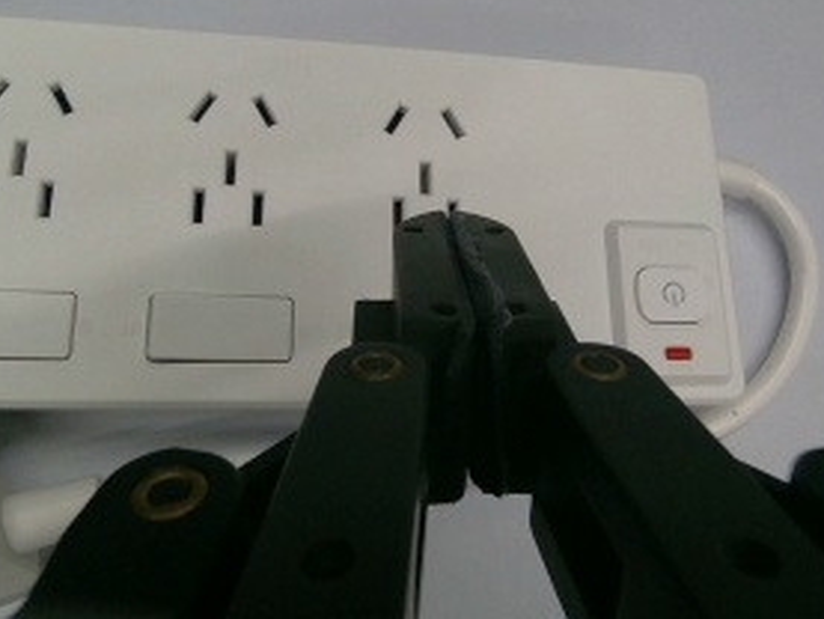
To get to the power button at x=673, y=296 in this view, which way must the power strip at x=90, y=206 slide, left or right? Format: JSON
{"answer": "right"}

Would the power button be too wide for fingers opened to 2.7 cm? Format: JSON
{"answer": false}

